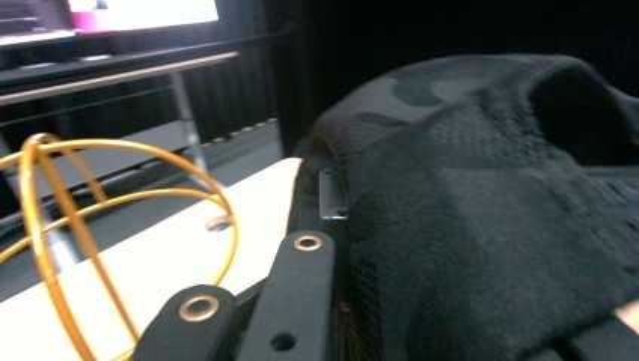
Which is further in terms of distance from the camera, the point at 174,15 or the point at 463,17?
the point at 174,15

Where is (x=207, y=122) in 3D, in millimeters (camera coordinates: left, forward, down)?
(806, 2341, -419)

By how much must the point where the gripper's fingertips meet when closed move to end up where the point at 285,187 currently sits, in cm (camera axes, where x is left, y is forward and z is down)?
(7.4, 51.0, 0.5)

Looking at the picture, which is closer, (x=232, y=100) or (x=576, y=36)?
(x=576, y=36)

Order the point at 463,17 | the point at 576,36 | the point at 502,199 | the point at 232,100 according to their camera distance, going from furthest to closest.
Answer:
the point at 232,100, the point at 463,17, the point at 576,36, the point at 502,199

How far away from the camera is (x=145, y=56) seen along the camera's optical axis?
112.9 cm

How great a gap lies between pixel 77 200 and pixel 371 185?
2278 millimetres

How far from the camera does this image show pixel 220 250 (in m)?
0.477

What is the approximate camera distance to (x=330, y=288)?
0.063 m

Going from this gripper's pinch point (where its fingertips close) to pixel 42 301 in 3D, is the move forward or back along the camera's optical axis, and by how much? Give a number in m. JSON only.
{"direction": "forward", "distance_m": 0.299}

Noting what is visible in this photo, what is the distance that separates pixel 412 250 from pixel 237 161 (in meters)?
2.208

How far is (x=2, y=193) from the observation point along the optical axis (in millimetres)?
1369

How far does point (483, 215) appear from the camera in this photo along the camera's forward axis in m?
0.063

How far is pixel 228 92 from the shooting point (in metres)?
2.378

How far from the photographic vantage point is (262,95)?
8.589 feet

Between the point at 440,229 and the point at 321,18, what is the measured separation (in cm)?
142.1

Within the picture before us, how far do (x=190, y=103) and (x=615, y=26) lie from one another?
2123mm

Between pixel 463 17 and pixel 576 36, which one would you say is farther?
pixel 463 17

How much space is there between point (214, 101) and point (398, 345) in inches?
96.69

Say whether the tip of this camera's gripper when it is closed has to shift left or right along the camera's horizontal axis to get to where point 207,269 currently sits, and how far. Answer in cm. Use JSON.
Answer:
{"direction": "left", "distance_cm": 16.2}

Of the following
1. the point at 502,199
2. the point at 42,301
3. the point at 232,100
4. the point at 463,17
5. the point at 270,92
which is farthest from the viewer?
the point at 270,92

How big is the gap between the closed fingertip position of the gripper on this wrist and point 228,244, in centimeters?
41.1

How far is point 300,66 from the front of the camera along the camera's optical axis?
1.412m

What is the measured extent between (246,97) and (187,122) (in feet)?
2.646

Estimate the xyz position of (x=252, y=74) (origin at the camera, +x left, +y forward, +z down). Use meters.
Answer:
(0.511, 2.478, -0.809)

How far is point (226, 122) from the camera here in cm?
246.0

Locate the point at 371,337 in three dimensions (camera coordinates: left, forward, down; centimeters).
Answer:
(-1.1, 7.2, 3.5)
